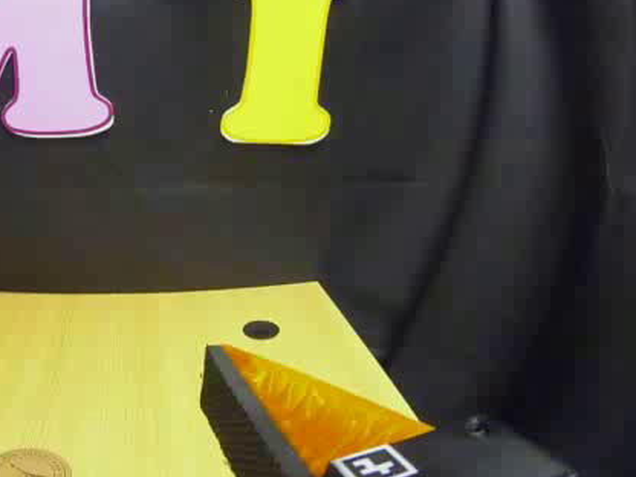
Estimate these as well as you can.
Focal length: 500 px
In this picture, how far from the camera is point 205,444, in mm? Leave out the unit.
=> 470
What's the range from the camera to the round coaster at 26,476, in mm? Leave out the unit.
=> 369
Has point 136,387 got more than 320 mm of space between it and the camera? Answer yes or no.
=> yes
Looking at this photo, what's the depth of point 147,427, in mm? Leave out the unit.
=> 478
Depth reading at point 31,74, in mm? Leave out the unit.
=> 498
